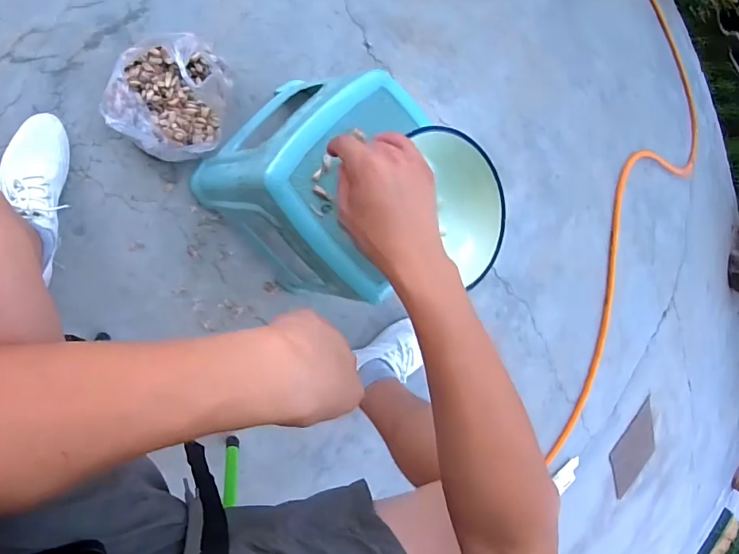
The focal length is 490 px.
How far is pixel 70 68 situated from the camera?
61.5cm

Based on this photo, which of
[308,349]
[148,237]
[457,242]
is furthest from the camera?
[148,237]

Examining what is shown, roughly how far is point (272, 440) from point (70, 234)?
1.825 ft

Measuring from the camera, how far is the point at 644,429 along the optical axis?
5.685 ft

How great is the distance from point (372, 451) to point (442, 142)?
71.2 cm

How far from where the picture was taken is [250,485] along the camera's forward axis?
0.907 metres

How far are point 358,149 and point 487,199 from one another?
0.859ft

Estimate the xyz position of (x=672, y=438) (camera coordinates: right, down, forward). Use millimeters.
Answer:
(1567, 679, 1996)

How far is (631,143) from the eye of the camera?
1.489 metres

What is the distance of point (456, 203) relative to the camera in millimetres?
594

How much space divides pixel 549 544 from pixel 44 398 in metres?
0.356

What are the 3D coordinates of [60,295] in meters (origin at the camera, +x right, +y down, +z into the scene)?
(-0.471, 0.017, 0.647)

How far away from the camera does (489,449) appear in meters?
0.337

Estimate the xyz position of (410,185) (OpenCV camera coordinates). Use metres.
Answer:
(0.035, -0.074, 0.392)

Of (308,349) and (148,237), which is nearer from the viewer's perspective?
(308,349)

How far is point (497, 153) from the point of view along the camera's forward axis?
110.1 centimetres

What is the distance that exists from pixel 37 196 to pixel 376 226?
0.490 m

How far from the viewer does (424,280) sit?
37.3cm

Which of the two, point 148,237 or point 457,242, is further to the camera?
point 148,237

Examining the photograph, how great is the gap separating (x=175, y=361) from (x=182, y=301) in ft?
1.879

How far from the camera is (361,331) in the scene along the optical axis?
97.0cm

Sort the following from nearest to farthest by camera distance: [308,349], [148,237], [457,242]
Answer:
1. [308,349]
2. [457,242]
3. [148,237]
